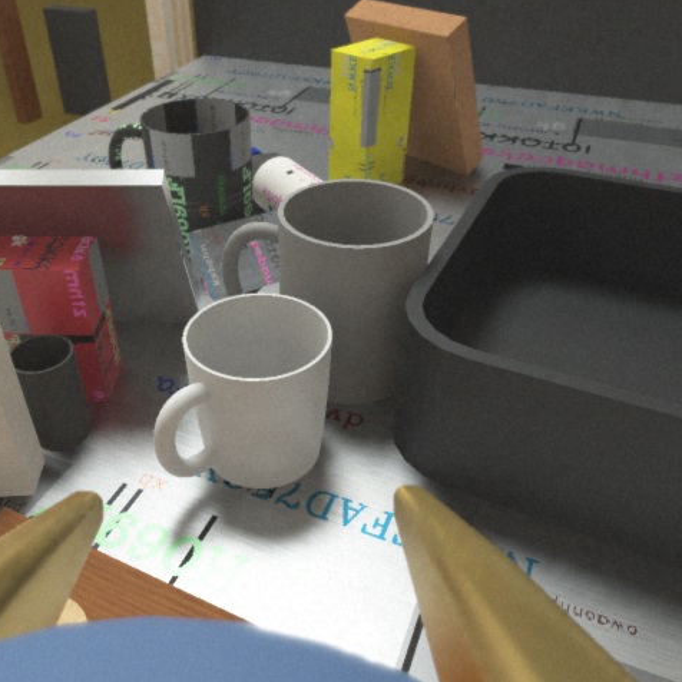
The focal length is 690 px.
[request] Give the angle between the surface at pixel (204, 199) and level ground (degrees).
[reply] 89°.
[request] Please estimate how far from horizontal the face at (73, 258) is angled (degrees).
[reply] 1°.
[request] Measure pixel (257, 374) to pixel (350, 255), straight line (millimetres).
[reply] 89 millimeters.
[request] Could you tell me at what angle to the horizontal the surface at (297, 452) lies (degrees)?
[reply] 85°.
